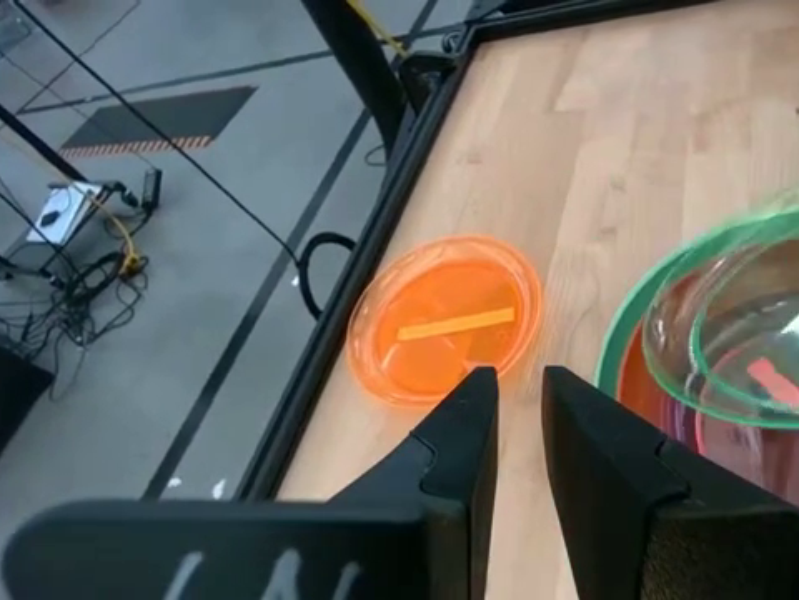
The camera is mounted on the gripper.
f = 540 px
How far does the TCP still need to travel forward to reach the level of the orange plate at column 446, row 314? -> 0.31 metres
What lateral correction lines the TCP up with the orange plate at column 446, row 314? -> left: 0.03 metres
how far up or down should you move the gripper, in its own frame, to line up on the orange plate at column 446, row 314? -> down: 0.10 metres
